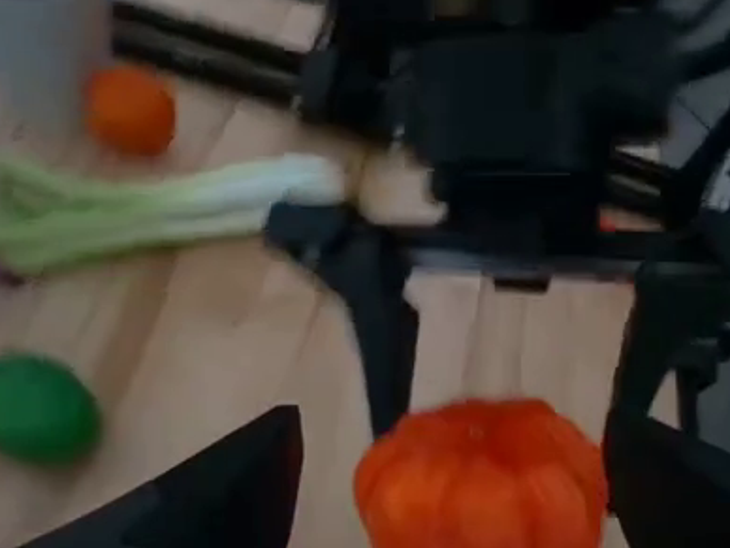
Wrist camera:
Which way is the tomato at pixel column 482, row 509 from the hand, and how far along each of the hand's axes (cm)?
right 1.0, down 4.7, forward 4.4
